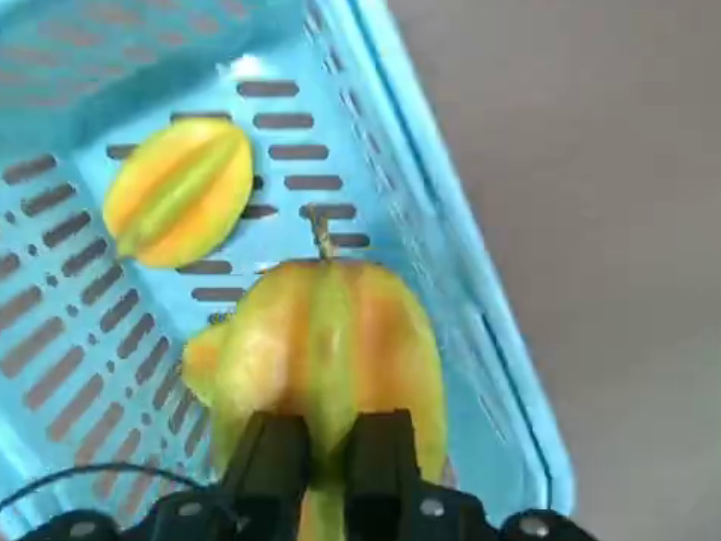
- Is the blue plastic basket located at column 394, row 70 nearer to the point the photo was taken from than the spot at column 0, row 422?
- Yes.
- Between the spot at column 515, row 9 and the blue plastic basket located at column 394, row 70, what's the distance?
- 20.6 cm.
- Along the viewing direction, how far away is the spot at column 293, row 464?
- 12.1 cm.
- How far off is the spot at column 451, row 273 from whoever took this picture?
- 22.5 cm.
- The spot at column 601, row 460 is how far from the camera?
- 47.1 cm.
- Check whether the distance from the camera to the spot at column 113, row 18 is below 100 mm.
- No.
